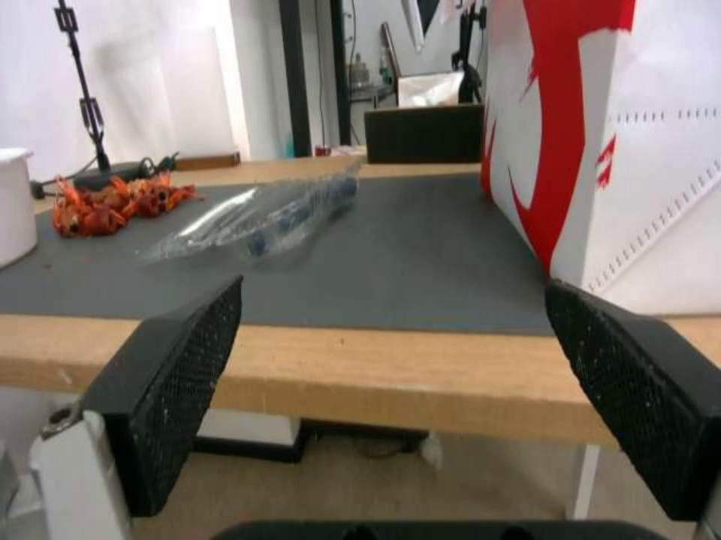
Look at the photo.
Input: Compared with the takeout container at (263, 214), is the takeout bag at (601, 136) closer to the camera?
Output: yes
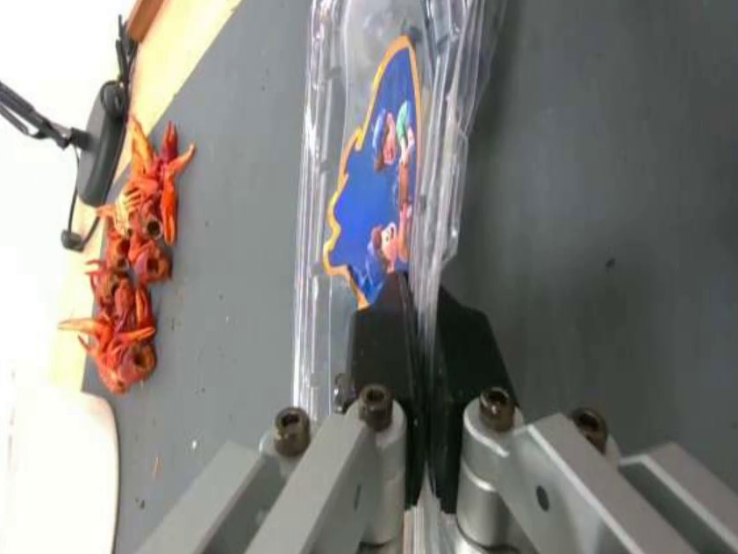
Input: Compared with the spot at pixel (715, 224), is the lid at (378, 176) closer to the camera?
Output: no
